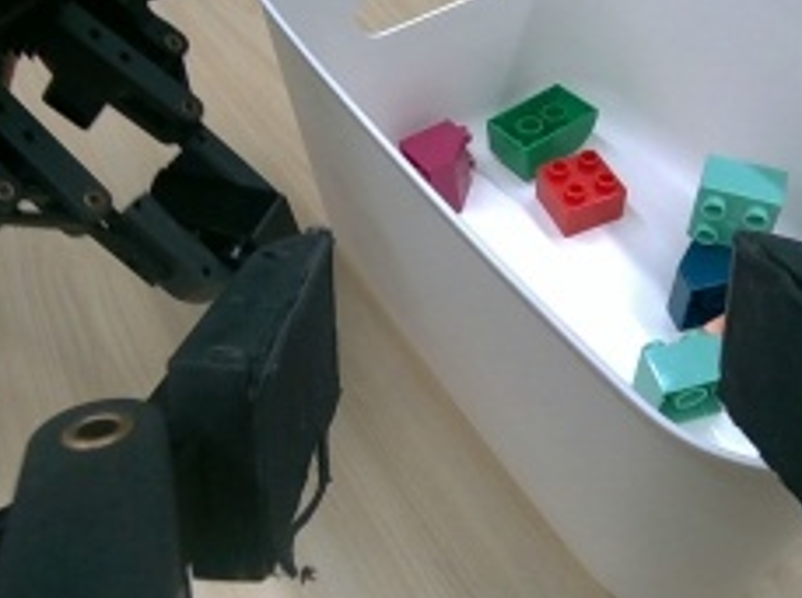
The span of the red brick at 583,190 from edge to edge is 1.4 inches.
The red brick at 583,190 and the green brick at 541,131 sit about 1.7 inches from each other.
